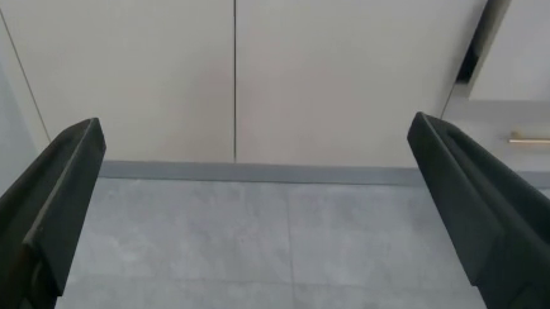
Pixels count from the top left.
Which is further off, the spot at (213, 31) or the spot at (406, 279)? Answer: the spot at (406, 279)
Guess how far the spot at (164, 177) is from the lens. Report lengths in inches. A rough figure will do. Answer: 39 inches
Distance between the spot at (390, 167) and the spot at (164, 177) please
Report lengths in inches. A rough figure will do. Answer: 21 inches
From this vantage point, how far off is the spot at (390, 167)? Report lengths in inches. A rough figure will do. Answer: 37 inches
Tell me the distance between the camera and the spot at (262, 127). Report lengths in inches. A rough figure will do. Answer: 33 inches
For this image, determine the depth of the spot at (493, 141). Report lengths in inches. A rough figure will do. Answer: 35 inches
